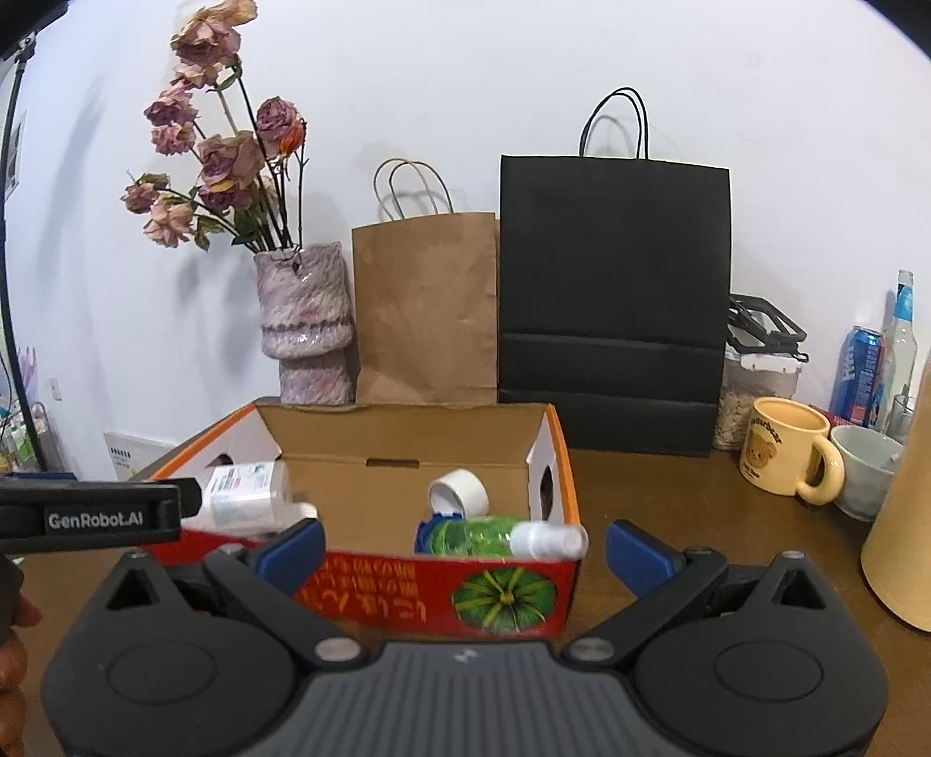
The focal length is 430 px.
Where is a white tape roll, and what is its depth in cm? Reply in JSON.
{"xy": [457, 492], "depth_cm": 33.1}
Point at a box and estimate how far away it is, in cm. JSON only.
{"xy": [366, 466], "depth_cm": 45.6}
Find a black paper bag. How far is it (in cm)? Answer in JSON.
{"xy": [615, 285], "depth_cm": 42.0}
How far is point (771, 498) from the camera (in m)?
0.361
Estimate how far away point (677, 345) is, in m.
0.421
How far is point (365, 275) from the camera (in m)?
0.557
